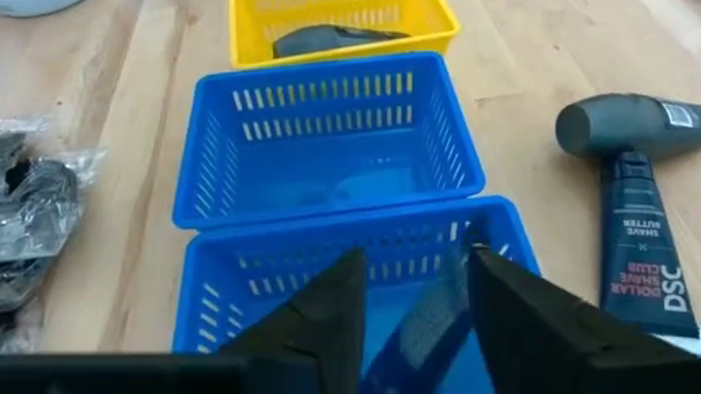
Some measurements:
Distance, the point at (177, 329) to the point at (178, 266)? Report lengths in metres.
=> 0.095 m
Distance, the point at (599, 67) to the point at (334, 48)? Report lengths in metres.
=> 0.214 m
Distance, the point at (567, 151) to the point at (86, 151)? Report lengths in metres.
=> 0.330 m
